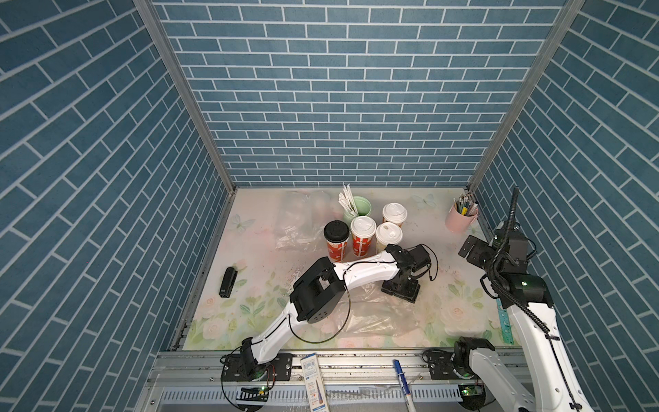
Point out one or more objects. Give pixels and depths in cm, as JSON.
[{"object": "pencils in bucket", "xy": [467, 205], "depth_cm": 96.6}]
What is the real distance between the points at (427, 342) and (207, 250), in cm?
91.1
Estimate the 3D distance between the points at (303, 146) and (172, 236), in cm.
59.3
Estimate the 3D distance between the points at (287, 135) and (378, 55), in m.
0.458
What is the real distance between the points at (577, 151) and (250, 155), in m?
1.153
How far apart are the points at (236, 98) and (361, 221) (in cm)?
64.4
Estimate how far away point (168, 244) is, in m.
0.821
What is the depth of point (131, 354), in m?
0.672
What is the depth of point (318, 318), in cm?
56.2
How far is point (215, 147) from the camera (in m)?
1.080
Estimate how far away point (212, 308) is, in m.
0.874
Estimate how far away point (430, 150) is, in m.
1.115
